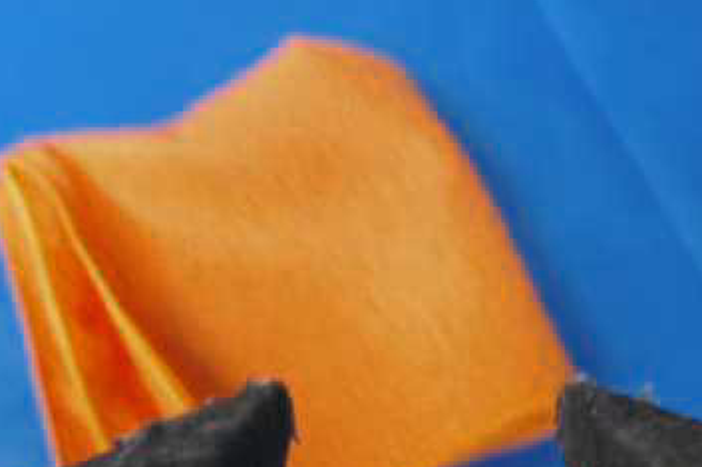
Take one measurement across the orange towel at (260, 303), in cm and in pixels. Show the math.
True size ≈ 14.6 cm
Opposite edges: (38, 389), (496, 212)
Apparent size = sqrt((496 - 38)^2 + (389 - 212)^2) = 491 px
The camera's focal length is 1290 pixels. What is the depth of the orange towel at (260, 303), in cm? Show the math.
Distance from the camera = focal length * true size / apparent size = 1290 * 14.6 / 491 = 38.4 cm
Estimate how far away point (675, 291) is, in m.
0.393
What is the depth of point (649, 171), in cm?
41.2
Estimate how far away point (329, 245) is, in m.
0.390
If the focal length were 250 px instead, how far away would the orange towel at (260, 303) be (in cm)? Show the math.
Distance from the camera = focal length * true size / apparent size = 250 * 14.6 / 491 = 7.4 cm
